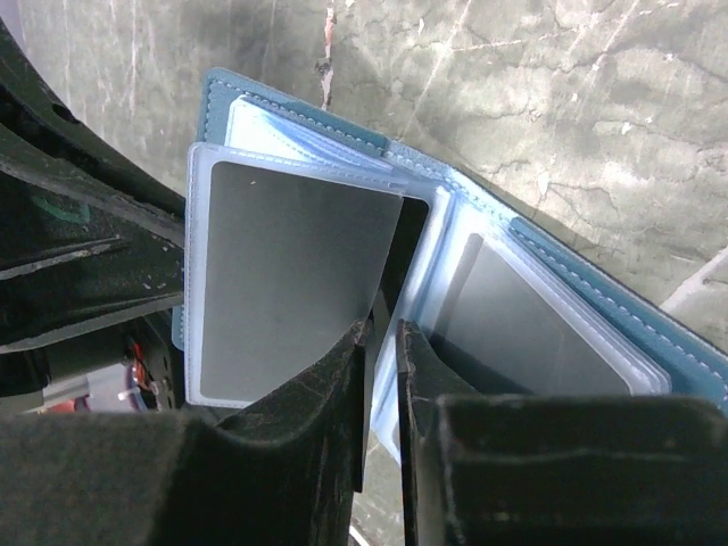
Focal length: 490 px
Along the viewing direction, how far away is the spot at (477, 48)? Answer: 11.4 cm.
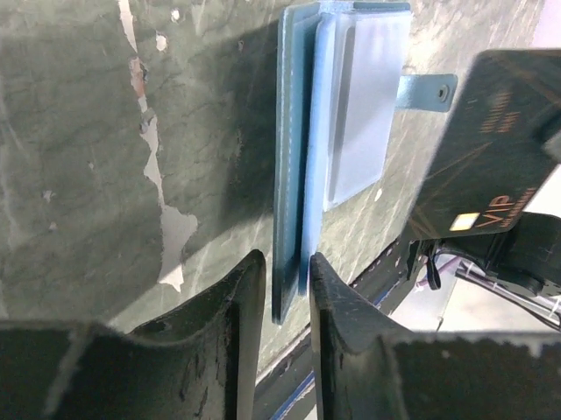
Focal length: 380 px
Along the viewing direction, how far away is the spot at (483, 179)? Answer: 13.6 cm.
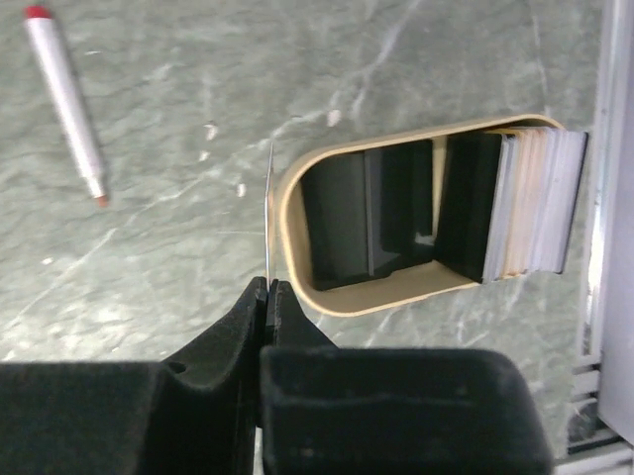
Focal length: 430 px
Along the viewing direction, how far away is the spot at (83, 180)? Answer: 25.0 cm.
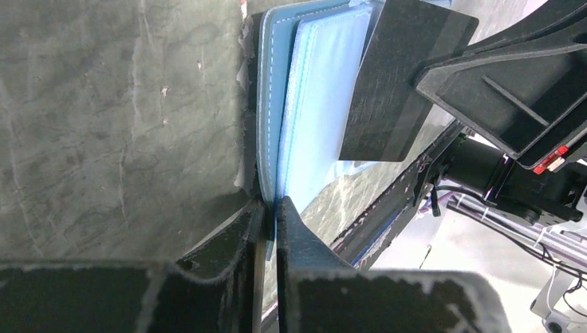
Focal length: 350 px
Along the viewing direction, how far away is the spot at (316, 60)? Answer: 13.1 cm.
